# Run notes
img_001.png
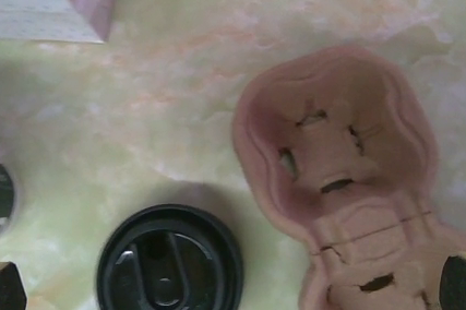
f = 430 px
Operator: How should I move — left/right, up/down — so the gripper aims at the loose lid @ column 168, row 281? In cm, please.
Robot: 3.3 cm left and 11.7 cm down in the end effector's frame.
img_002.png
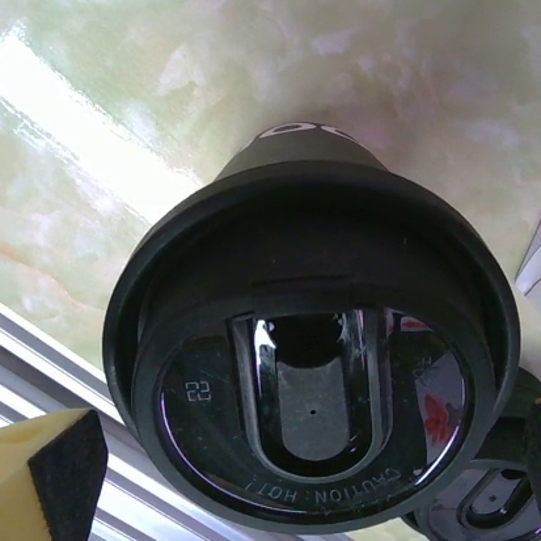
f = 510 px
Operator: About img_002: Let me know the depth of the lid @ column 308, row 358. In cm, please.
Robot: Estimated at 9.0 cm.
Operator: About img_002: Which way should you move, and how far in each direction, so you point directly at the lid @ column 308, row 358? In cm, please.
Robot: Adjust 0.1 cm left and 1.3 cm up.
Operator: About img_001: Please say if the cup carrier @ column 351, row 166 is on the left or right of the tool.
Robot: Right!
